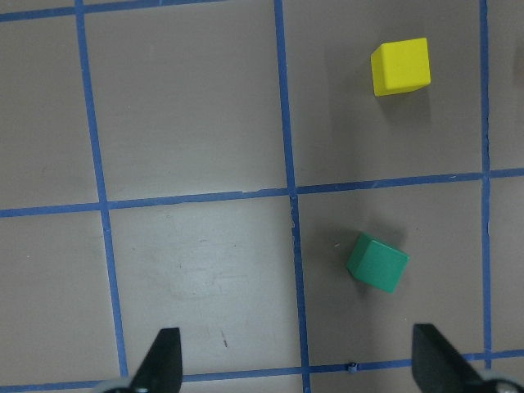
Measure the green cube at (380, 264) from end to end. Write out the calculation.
Physical span ≈ 6.0 cm
Endpoints: (353, 252), (401, 274)
Span in the image = sqrt((401 - 353)^2 + (274 - 252)^2) = 53 px
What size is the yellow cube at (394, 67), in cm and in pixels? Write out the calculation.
Physical span ≈ 6.2 cm
Endpoints: (372, 71), (429, 63)
Span in the image = sqrt((429 - 372)^2 + (71 - 63)^2) = 58 px
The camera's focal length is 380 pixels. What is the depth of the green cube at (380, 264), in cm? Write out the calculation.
Depth = focal length * physical span / span in the image = 380 * 6.0 / 53 = 43.0 cm
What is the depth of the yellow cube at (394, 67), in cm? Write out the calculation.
Depth = focal length * physical span / span in the image = 380 * 6.2 / 58 = 40.6 cm
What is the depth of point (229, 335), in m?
0.50
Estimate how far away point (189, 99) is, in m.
0.47
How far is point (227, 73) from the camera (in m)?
0.46
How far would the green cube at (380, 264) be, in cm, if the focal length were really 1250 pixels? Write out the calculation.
Depth = focal length * physical span / span in the image = 1250 * 6.0 / 53 = 141.5 cm
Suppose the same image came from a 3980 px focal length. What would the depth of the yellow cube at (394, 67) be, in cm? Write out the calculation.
Depth = focal length * physical span / span in the image = 3980 * 6.2 / 58 = 425.4 cm
